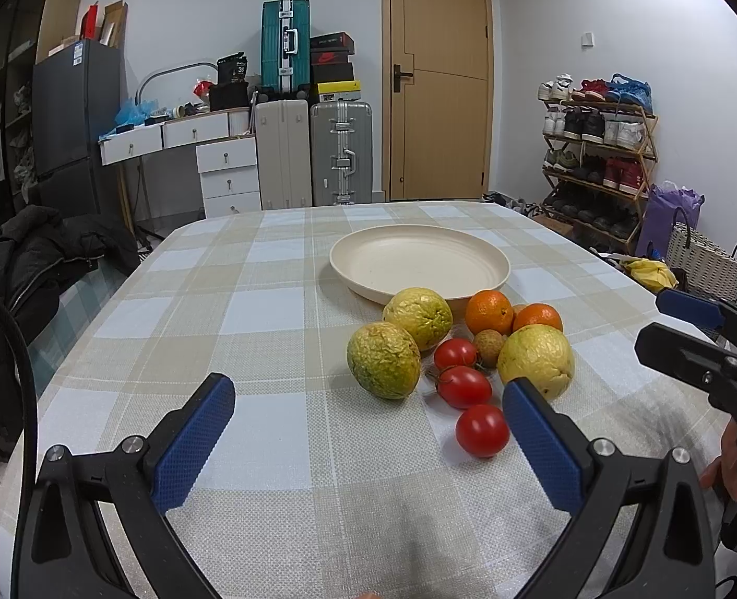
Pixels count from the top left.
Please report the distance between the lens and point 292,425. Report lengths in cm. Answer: It's 21.8cm away.
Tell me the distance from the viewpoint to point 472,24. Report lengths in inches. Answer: Close to 89.0in.
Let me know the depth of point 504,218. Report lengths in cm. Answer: The camera is 65.7cm from point 504,218.
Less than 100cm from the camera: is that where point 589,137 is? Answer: no
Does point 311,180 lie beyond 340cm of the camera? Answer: no
